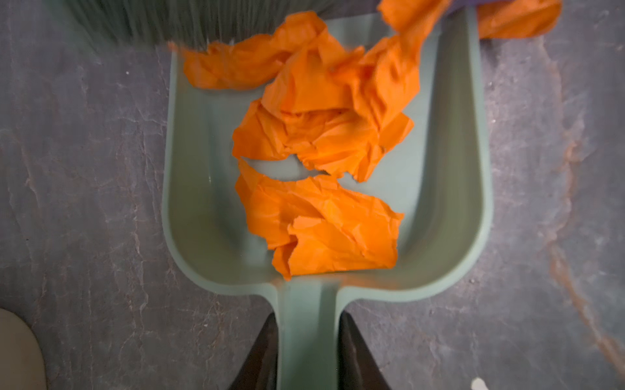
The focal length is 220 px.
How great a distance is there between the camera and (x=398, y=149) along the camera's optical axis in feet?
0.37

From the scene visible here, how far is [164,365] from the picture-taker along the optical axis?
140 millimetres

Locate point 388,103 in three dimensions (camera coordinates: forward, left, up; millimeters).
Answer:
(79, -28, 32)

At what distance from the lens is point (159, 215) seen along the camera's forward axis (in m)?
0.14

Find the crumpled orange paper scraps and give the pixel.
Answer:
(321, 141)

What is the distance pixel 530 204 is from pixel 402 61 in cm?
9.0

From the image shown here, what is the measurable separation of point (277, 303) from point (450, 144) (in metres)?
0.10

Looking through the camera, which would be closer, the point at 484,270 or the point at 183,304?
the point at 484,270

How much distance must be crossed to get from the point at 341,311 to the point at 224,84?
0.12 m

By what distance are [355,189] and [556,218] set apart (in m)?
0.09

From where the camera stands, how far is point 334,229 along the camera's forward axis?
0.318 feet

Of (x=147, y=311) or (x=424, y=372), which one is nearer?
(x=424, y=372)

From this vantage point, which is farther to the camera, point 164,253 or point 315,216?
point 164,253

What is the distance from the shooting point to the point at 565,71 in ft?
0.32

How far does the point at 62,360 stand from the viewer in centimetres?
15.5

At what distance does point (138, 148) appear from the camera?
0.449 feet

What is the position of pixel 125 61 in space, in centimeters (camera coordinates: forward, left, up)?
(13.6, 11.5, 8.0)

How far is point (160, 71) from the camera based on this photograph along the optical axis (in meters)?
0.13
